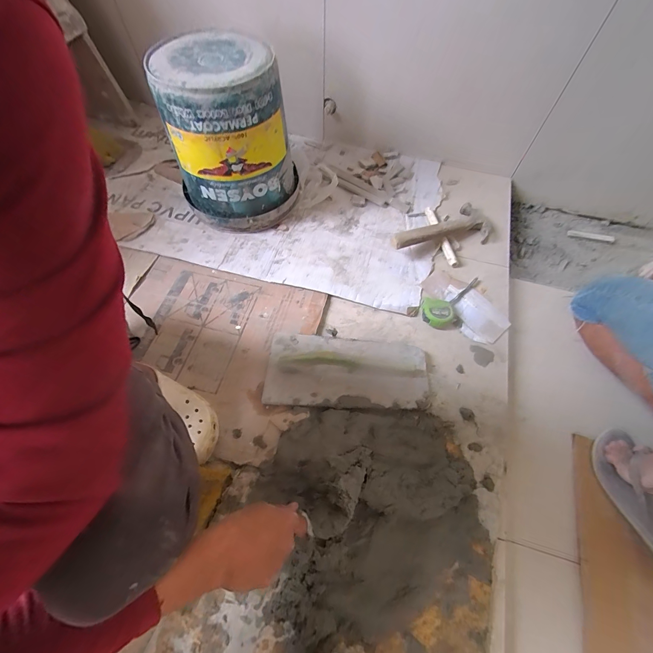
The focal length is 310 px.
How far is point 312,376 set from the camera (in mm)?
617

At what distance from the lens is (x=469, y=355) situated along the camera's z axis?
0.68 metres

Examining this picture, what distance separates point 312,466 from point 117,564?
311mm

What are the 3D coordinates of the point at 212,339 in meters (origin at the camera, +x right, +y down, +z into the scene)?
(-0.247, 0.027, 0.684)

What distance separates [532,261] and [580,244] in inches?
7.86

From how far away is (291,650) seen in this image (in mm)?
433

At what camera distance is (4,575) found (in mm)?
178

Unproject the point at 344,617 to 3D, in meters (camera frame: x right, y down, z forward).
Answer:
(0.025, 0.419, 0.452)

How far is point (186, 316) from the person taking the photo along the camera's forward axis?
0.71m

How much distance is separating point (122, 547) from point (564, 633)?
65.5 cm

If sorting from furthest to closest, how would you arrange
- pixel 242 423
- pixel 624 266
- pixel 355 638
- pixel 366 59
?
pixel 624 266 > pixel 366 59 > pixel 242 423 > pixel 355 638

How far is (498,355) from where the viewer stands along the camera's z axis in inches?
26.79

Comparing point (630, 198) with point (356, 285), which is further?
point (630, 198)

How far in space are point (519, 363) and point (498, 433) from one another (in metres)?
0.22

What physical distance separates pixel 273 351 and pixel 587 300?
0.70m

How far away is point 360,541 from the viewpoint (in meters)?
0.48

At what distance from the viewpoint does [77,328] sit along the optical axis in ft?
0.60

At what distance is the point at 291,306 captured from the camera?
719mm

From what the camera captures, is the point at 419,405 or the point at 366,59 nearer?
the point at 419,405

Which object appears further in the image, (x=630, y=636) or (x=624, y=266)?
(x=624, y=266)

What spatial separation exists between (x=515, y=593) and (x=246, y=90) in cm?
97.5

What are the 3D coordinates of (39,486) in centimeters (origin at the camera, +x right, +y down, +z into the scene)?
(-16.7, 9.4, 18.3)

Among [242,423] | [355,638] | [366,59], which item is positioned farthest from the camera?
[366,59]
